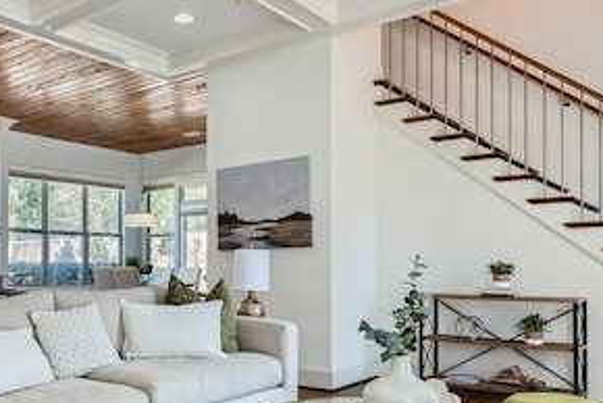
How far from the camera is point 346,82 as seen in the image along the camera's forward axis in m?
5.43

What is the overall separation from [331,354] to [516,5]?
12.5ft

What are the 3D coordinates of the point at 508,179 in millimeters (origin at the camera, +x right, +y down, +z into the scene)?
(1629, -149, 5212)

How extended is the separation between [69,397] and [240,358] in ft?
4.13

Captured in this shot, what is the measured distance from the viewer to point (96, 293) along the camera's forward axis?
3528 millimetres

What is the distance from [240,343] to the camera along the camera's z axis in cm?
395

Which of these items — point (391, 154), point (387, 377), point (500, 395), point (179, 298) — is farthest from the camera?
point (391, 154)

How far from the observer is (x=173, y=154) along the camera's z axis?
980cm

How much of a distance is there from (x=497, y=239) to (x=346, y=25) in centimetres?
213

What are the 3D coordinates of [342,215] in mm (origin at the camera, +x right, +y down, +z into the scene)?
(315, 132, 5230)

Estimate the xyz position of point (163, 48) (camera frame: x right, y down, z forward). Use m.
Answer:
(-1.31, -1.41, 5.73)

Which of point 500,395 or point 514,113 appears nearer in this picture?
point 500,395

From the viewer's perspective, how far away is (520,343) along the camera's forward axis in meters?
4.84

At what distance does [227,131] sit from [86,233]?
4636 millimetres

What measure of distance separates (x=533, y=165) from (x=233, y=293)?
2.97m

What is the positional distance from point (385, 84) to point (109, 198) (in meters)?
5.67

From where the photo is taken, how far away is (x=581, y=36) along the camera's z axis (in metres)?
6.00

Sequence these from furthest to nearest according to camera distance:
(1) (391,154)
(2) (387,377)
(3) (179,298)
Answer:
1. (1) (391,154)
2. (3) (179,298)
3. (2) (387,377)

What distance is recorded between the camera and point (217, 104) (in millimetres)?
5865

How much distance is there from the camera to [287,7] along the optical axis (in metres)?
4.63

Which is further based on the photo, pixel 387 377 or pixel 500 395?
pixel 500 395

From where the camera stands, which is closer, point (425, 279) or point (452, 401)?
point (452, 401)

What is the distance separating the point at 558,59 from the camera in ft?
20.1
